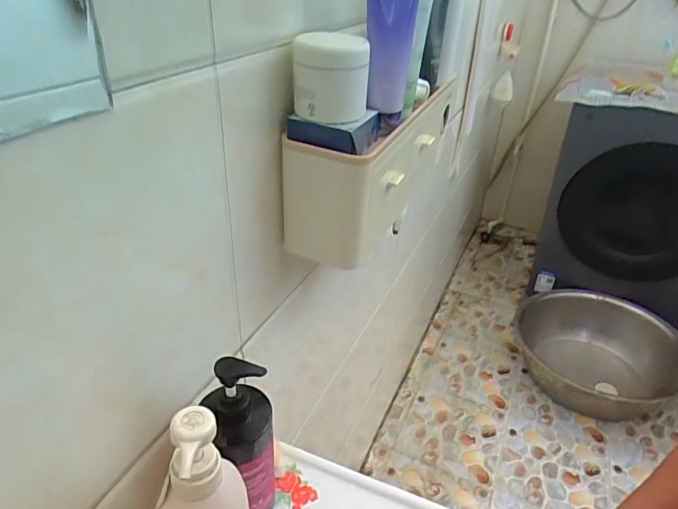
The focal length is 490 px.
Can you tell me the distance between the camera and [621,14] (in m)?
2.114

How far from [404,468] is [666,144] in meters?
1.422

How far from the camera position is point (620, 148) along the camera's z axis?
1712 millimetres

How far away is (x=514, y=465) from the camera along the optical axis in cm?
146.1

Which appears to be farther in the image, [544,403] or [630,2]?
[630,2]

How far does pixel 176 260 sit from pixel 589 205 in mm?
1790

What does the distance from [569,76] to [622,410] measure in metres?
1.359

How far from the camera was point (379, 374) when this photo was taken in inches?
66.95

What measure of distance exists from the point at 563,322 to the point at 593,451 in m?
0.505

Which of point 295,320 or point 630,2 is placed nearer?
point 295,320

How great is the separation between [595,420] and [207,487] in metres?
1.639

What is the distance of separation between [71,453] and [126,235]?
0.154m

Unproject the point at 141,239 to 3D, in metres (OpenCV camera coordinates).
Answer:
(-0.143, -0.011, 0.353)

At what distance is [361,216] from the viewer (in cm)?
52.0

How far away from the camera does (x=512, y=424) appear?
1.607m

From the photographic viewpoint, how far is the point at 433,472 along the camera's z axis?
142.4 centimetres

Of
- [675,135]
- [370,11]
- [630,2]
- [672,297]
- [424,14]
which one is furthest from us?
[630,2]

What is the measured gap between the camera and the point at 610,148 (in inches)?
68.05

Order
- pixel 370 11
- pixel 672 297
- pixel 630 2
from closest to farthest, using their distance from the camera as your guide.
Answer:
pixel 370 11
pixel 672 297
pixel 630 2

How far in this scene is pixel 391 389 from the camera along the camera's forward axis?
1.660 metres

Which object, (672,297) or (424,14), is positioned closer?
(424,14)

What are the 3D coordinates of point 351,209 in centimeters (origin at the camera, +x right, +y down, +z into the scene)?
(1.3, -4.7, 50.7)

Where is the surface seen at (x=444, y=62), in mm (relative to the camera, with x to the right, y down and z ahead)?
(142, -258, 656)
